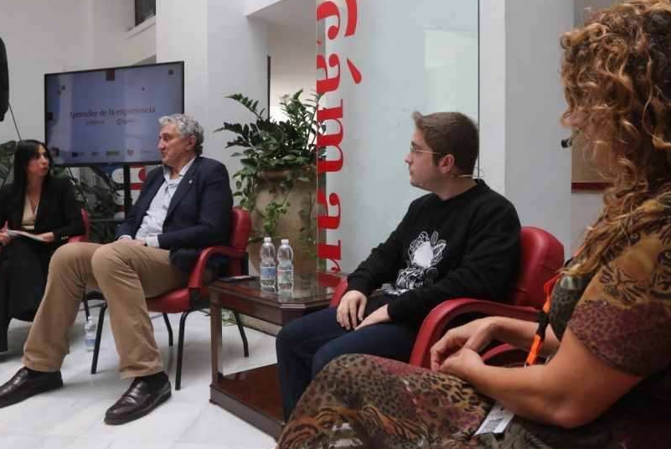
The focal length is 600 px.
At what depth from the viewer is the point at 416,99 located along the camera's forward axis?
2806 mm

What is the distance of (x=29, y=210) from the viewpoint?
3.73 m

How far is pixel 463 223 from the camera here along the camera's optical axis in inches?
74.1

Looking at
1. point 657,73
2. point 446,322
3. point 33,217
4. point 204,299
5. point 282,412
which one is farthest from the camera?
point 33,217

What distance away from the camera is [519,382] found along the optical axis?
97 centimetres

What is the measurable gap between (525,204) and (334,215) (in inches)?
43.8

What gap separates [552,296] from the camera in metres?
1.01

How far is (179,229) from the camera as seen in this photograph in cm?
301

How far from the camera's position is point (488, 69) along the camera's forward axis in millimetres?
2497

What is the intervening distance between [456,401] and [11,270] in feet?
10.1

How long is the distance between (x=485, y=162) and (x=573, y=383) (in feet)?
5.76

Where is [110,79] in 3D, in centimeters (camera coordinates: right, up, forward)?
(-171, 111, 458)

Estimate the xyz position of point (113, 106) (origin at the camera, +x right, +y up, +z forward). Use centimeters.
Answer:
(-168, 89, 456)

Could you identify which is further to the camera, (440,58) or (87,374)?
(87,374)

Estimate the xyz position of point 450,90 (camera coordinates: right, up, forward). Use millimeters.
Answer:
(503, 589, 2621)

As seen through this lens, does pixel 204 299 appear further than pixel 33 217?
No

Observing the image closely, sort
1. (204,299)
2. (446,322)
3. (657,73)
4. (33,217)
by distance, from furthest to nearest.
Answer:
(33,217) > (204,299) > (446,322) > (657,73)

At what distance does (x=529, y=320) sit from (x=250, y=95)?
370 centimetres

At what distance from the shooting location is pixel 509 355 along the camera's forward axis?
1.48 m

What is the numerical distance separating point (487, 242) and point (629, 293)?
0.98m

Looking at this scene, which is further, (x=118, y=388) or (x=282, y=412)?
(x=118, y=388)

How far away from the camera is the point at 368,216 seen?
3135 millimetres

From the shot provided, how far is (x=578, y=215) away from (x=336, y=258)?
11.2 feet
